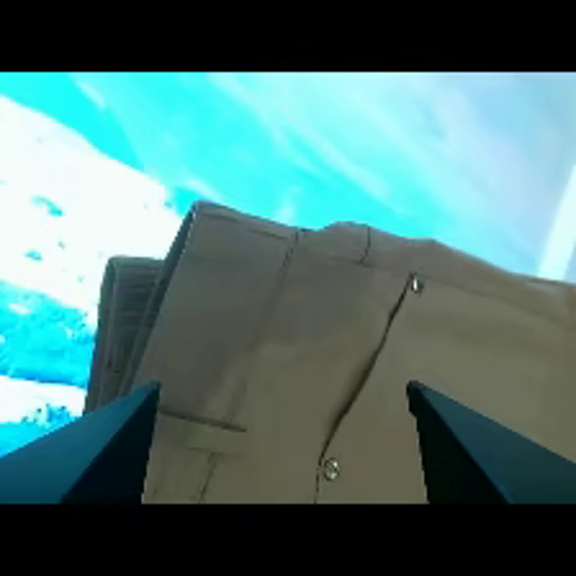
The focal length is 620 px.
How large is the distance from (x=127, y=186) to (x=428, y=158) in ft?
0.569

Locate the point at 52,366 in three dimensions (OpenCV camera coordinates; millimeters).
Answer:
(-90, 28, 258)

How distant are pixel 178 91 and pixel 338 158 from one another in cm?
8.9

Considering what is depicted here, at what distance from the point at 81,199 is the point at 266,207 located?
89 millimetres

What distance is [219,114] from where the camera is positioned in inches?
11.74

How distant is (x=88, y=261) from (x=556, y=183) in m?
0.295

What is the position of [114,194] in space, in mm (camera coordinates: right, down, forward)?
(-68, -47, 274)

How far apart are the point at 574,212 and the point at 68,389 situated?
326 mm

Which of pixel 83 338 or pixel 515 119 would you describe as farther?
pixel 515 119

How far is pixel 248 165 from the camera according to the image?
0.303m

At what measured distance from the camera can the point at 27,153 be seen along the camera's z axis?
260 millimetres

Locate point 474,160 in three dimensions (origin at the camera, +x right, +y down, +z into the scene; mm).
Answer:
(122, -82, 366)

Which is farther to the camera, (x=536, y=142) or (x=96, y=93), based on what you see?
(x=536, y=142)

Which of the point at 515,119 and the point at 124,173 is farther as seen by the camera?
the point at 515,119

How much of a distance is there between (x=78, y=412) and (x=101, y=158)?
11.1cm

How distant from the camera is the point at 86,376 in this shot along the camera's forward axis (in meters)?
0.263

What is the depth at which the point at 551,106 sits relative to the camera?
396 millimetres

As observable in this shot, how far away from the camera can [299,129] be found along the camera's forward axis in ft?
1.039

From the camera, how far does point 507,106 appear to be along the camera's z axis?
0.380 metres

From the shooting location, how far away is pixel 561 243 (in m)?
0.390

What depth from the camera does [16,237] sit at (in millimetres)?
256
